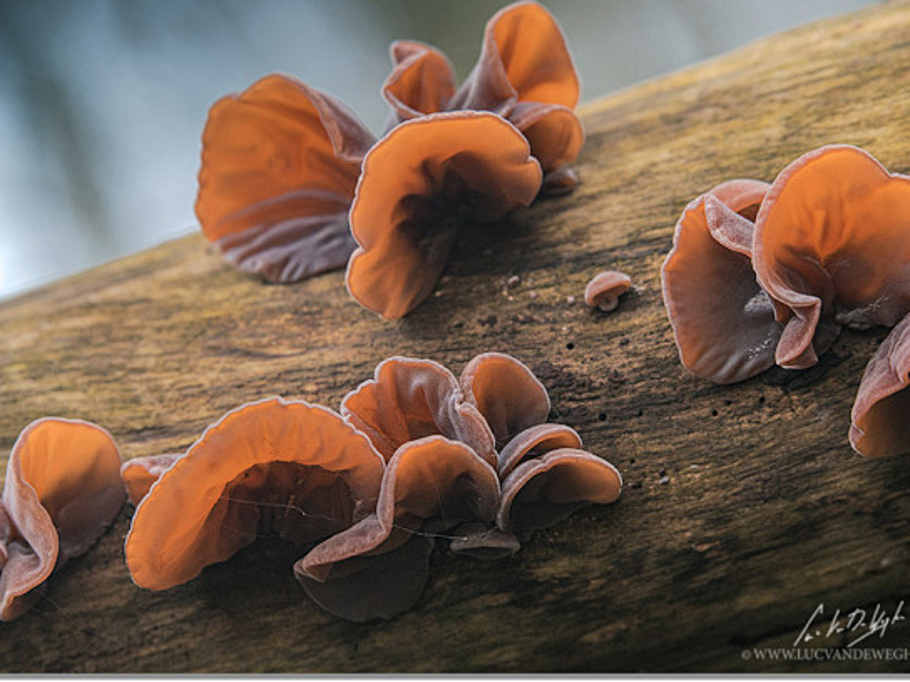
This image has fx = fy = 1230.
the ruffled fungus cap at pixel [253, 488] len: 5.5 cm.
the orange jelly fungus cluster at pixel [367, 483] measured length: 10.0 cm.
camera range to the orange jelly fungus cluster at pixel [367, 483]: 25.5 cm.
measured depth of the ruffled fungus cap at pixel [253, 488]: 26.0 cm.
